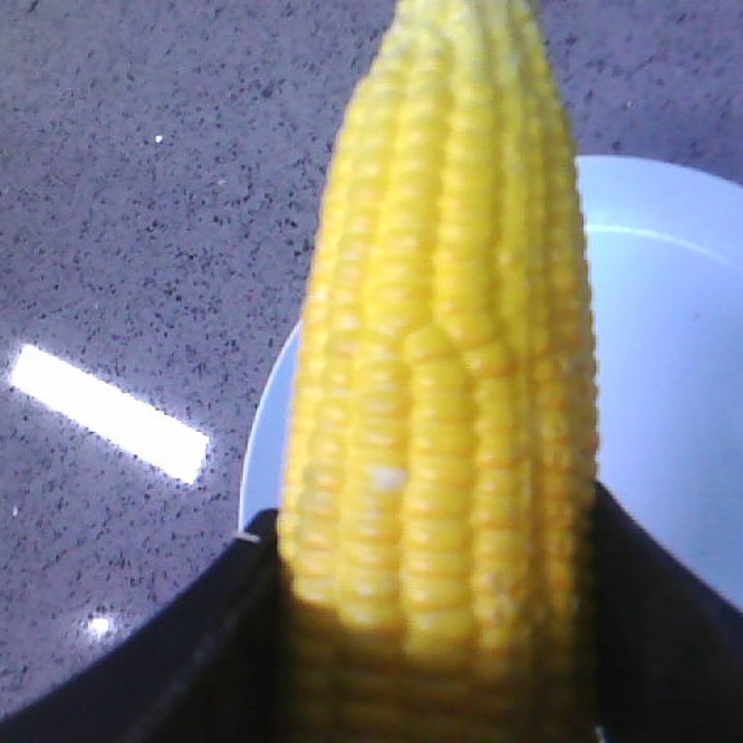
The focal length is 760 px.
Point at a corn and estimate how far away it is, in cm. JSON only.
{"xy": [440, 472], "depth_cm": 9.0}
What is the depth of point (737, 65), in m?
0.226
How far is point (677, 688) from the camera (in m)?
0.075
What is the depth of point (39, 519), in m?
0.297
